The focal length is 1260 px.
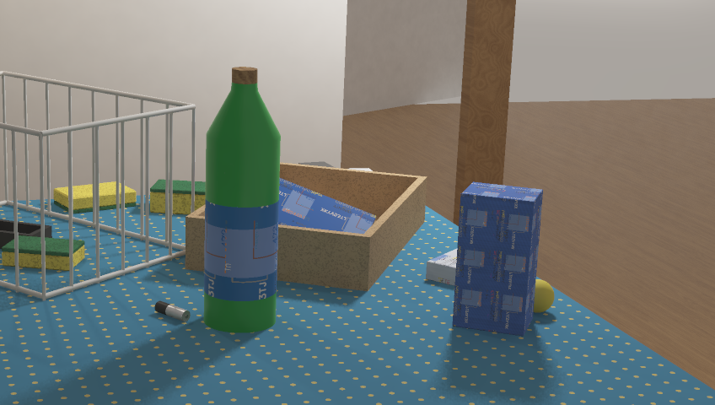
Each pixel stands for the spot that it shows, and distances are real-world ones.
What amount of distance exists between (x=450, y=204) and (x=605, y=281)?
3.261ft

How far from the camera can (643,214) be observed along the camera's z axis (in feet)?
15.751

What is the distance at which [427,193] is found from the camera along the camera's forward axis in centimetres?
498.2

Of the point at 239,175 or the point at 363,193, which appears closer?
the point at 239,175

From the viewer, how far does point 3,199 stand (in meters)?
2.367

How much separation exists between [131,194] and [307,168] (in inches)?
11.32

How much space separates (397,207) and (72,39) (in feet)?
2.759

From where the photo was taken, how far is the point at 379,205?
2.040m

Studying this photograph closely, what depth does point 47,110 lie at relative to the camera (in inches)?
76.17

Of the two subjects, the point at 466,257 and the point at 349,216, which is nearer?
the point at 466,257

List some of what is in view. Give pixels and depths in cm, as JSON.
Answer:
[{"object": "sponge", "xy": [34, 253], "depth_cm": 171.0}, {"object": "battery", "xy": [172, 310], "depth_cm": 154.2}]

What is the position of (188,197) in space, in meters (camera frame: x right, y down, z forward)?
(-0.269, -0.007, 2.012)

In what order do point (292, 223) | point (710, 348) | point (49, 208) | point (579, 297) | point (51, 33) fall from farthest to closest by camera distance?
point (579, 297), point (710, 348), point (51, 33), point (49, 208), point (292, 223)

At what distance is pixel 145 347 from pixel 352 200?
0.665 metres

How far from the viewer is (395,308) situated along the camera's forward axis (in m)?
1.620

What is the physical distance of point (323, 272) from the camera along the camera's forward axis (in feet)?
5.551

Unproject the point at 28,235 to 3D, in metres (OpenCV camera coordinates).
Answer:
(-0.464, 0.047, 1.780)

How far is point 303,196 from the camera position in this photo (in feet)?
5.833
